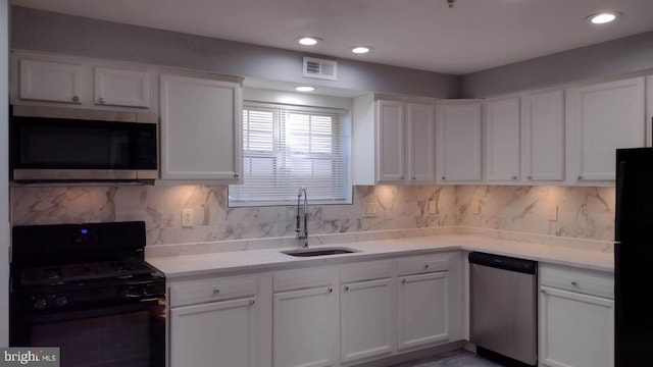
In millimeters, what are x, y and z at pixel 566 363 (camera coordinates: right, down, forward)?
(1559, 1168, 3238)

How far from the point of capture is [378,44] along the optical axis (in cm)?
339

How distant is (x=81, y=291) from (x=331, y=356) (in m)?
1.65

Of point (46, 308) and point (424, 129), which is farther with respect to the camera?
point (424, 129)

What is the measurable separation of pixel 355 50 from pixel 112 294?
2.21 m

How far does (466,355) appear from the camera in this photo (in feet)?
12.8

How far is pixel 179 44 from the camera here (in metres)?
3.12

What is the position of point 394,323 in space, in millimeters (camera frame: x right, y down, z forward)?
(491, 1015, 3611)

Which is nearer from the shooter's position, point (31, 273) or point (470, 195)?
point (31, 273)

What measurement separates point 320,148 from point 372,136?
45 cm

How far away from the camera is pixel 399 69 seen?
4.07 m

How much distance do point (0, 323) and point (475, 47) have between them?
3.20m

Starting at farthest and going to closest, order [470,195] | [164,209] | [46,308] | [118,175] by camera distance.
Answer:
[470,195] > [164,209] > [118,175] > [46,308]

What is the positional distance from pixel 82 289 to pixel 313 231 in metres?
1.88

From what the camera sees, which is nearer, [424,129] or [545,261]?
[545,261]

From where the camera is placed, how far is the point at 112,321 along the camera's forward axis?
2.54 m

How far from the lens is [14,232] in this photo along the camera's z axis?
279cm

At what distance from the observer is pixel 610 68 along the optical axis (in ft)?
11.0

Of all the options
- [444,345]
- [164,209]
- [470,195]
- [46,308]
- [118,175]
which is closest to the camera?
[46,308]

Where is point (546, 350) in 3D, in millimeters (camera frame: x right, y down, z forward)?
(1476, 1120, 3352)

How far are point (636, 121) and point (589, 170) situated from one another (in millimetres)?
427

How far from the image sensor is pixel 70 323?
2426 mm

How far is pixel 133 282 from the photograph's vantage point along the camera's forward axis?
2590 mm
